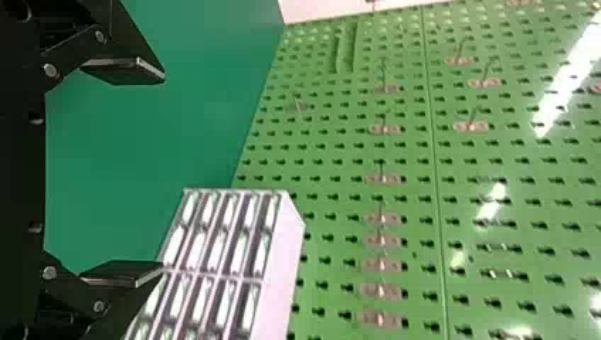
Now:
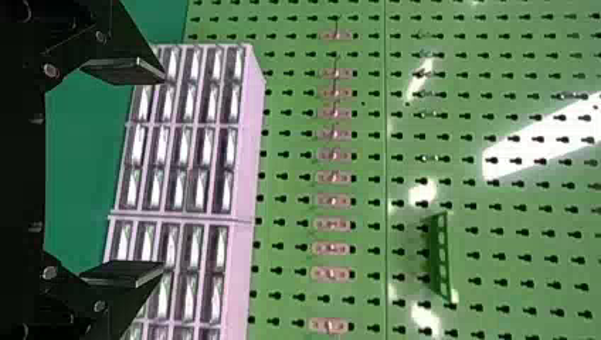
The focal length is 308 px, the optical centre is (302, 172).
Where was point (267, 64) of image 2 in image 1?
[307, 205]
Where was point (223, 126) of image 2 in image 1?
[245, 281]
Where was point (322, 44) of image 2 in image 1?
[367, 187]
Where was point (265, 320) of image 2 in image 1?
out of view
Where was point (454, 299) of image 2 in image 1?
out of view
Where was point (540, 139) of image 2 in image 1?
out of view
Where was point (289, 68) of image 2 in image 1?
[331, 212]
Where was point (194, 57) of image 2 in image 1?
[230, 203]
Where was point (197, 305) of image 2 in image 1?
out of view
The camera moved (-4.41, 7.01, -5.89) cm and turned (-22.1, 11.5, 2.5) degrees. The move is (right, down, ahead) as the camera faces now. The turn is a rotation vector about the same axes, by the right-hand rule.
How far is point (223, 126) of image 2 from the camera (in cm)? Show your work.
Same point in image 1: (245, 281)
Lens distortion: small
Without the rotation = (245, 281) rotated by (22.1, -11.5, -2.5) degrees = (185, 164)
Parallax in x = 185 − 223 = -38 px
Pixels from centre = 185 − 302 = -117 px
Depth = (focal length × move right − pixels from centre × move ahead) ÷ parallax = (308 × (-4.41) − (-117) × (-5.89)) ÷ (-38) = (-1358.28 − 689.13) ÷ (-38) = -2047.41 ÷ (-38) = 53.9 cm
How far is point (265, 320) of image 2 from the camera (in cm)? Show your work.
Same point in image 1: out of view, so can't triangulate
Depth by eye ≈ 61.6 cm
